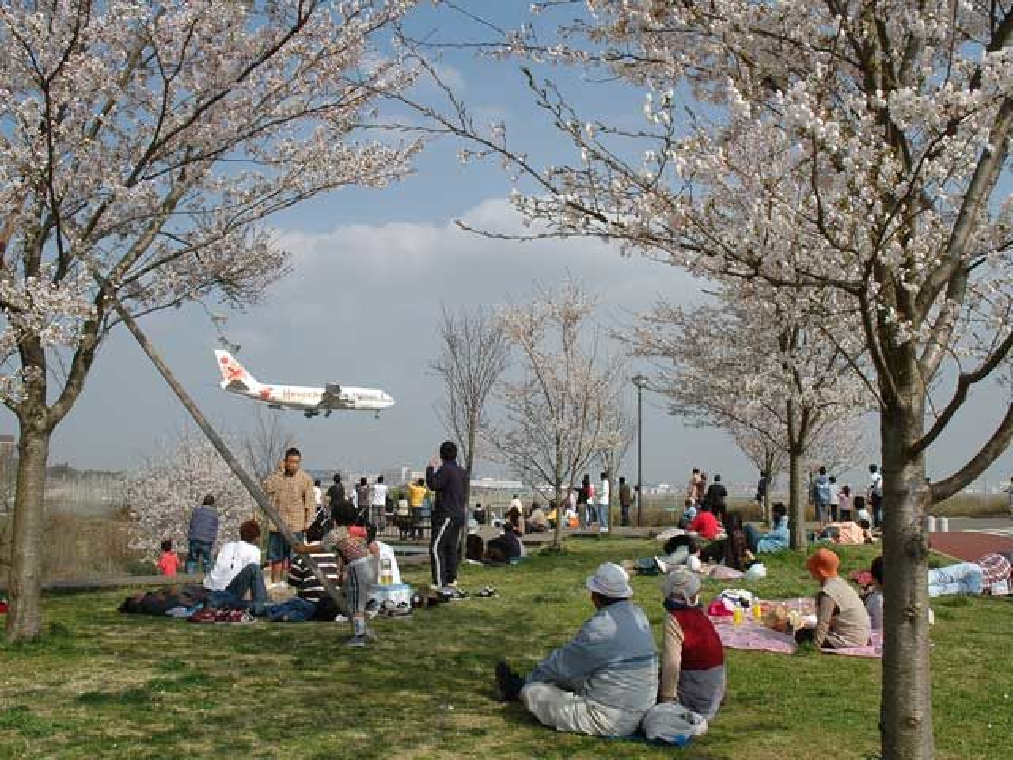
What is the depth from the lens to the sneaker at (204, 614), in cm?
944.5
